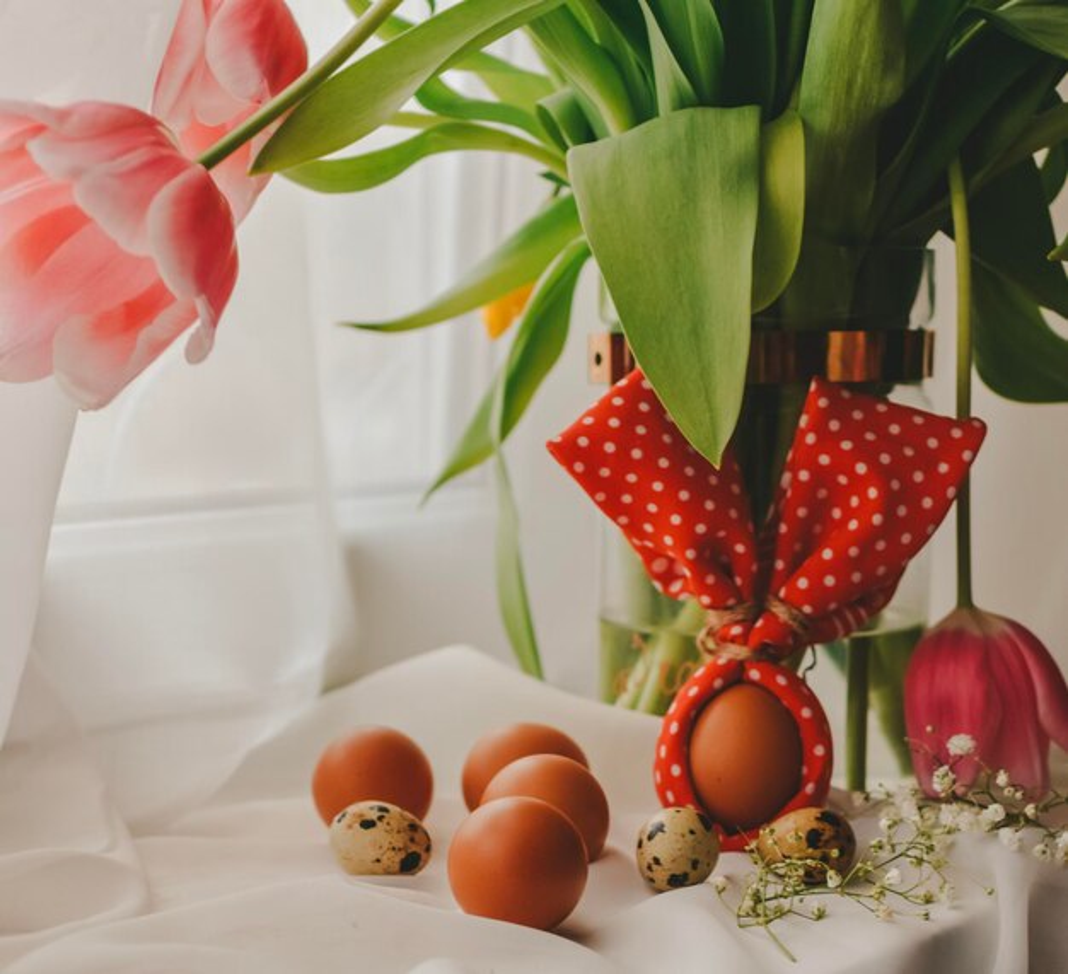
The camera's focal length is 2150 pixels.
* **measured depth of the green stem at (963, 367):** 79 cm
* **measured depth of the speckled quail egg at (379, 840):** 77 cm
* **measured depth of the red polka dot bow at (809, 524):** 79 cm
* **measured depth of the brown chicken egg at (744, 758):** 77 cm
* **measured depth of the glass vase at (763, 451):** 84 cm
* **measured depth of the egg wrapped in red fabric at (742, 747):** 77 cm
